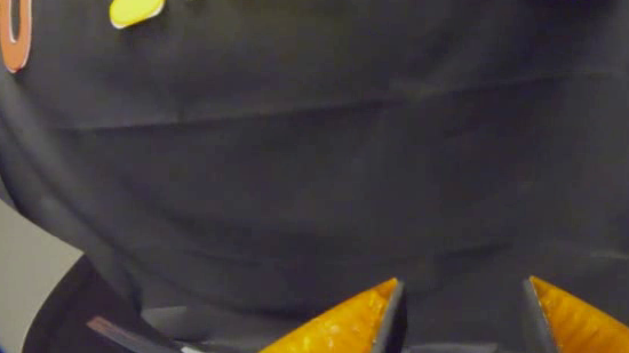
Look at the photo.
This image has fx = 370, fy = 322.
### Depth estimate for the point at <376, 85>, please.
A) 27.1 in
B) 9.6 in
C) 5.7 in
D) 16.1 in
D

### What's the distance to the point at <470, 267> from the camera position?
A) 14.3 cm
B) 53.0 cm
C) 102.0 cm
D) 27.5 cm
B

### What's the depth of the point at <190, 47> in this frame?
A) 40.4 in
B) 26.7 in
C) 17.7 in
C

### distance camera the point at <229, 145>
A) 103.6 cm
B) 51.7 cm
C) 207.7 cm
B

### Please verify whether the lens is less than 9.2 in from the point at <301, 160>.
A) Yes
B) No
B

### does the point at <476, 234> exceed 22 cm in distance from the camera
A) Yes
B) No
A

